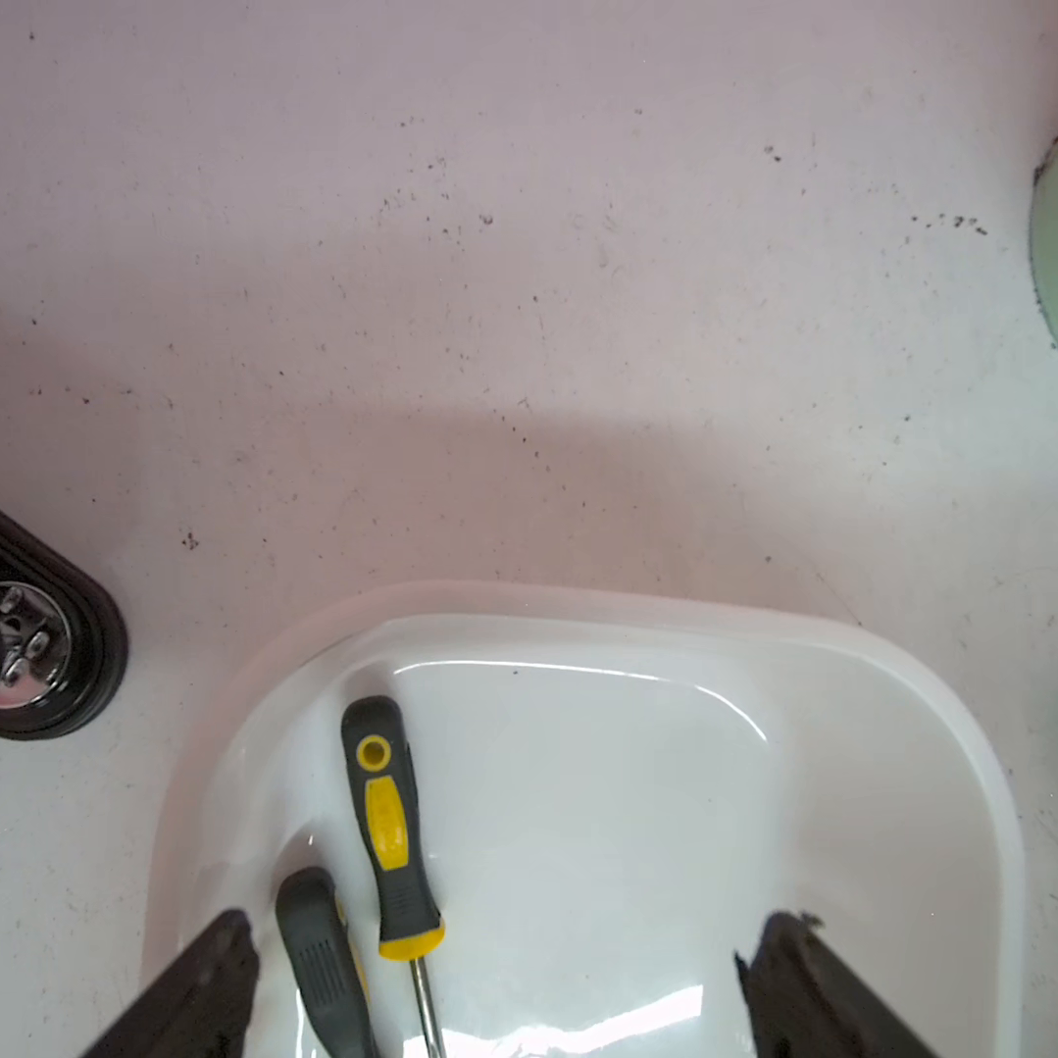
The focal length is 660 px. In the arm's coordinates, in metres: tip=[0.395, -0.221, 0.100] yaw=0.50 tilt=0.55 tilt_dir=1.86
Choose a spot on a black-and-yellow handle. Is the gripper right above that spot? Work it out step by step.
Black-and-yellow handle: at (382, 781)
Where the gripper would land: (461, 798)
Error right in the picture ≈ -0.021 m
Error up in the picture ≈ 0.008 m
Picture right, in the arm's axes = (cos(yaw), sin(yaw)) = (cos(0.50), sin(0.50)) = (0.878, 0.479)
Picture up, in the arm's axes = (-sin(yaw), cos(yaw)) = (-0.479, 0.878)
Move = error right · picture right + error up · picture up = -0.021 · (0.878, 0.479) + 0.008 · (-0.479, 0.878) = (-0.022, -0.003) m
Goal = tip + move = (0.395, -0.221) + (-0.022, -0.003) = (0.373, -0.224) m
Distance to move = √((-0.022)² + (-0.003)²) = 0.022 m
Lined up (within 0.02 m)? 0.022 ≥ 0.02, so no
